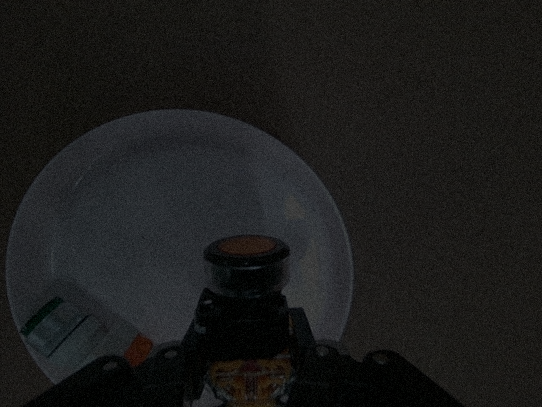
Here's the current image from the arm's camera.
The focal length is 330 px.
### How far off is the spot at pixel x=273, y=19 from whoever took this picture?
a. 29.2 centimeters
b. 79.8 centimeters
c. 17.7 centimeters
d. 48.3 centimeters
c.

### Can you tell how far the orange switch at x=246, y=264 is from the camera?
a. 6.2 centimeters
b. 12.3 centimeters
b.

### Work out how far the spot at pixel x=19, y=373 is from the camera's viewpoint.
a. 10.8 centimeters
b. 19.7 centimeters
b.

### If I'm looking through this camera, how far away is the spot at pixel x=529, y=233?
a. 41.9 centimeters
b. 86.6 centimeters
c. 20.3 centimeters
c.

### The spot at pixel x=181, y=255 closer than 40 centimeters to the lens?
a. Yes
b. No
a.

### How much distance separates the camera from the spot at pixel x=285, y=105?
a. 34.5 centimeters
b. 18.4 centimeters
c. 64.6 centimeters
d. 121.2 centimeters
b.

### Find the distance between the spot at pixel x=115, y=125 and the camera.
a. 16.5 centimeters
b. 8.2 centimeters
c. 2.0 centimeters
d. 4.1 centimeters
a.

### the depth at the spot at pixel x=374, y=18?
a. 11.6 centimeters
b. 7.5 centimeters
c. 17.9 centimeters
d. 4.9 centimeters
c.

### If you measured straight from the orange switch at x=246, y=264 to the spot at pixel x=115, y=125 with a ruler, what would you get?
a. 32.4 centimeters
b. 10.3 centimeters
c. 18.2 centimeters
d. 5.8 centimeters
b.

